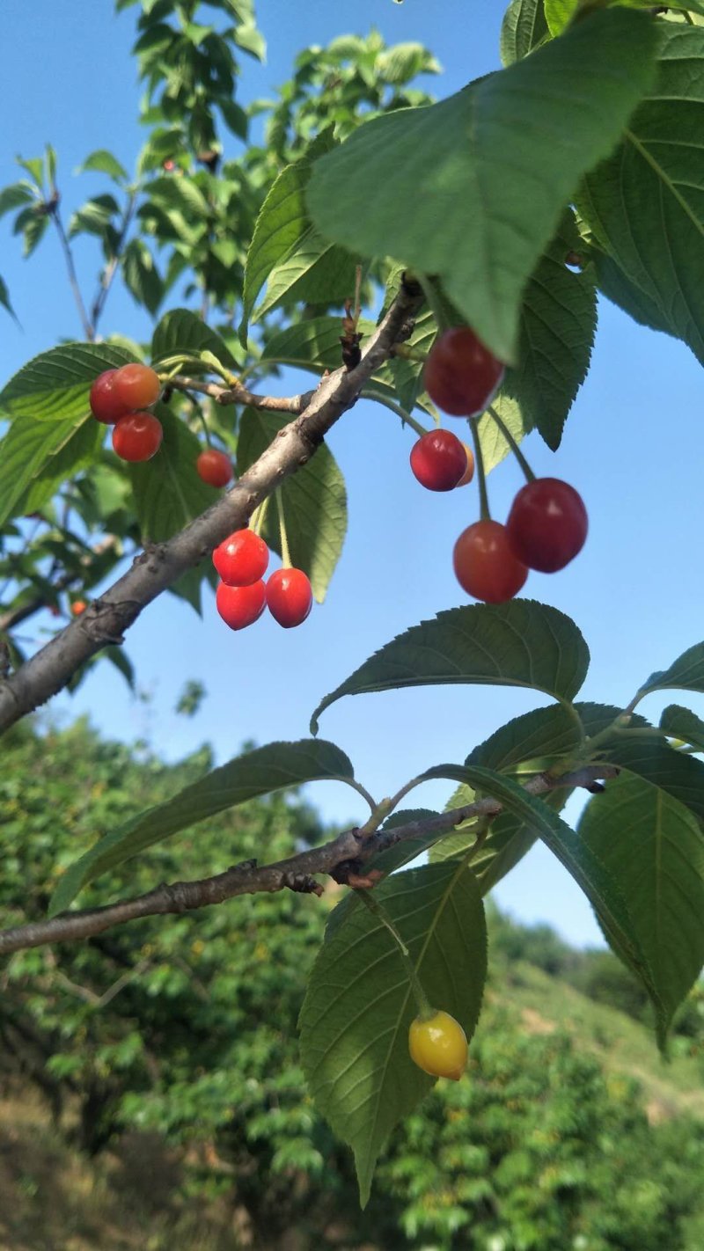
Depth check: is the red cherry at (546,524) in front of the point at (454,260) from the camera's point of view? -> No
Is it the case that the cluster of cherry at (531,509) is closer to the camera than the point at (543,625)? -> Yes
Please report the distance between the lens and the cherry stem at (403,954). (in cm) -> Approx. 29.8cm
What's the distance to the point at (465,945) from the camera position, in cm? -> Approx. 33.1cm
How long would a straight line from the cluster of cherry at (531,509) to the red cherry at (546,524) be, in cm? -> Approx. 0.5cm
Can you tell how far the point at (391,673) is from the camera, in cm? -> Approx. 29.2cm
